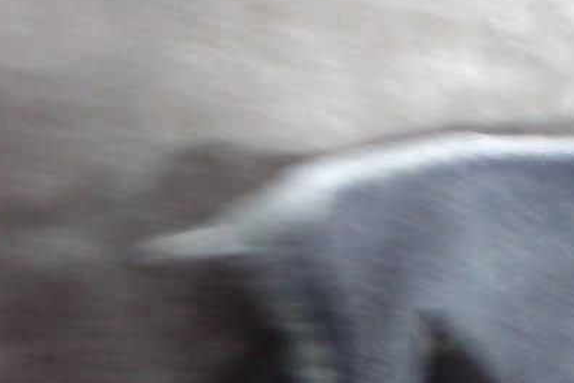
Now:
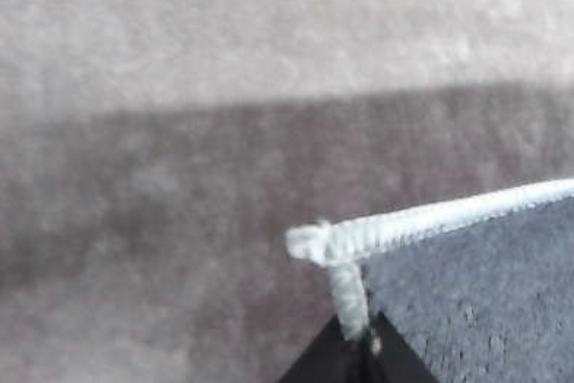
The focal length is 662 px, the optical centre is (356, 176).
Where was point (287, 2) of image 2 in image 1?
out of view
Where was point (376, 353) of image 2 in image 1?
on the gripper
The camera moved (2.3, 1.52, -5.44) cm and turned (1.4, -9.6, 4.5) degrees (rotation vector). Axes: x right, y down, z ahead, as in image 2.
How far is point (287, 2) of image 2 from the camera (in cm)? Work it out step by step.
Same point in image 1: out of view, so can't triangulate
Estimated depth ≈ 19.4 cm
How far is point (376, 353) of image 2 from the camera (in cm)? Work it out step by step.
Same point in image 1: it moves with the camera, so can't triangulate
Estimated depth ≈ 10.7 cm
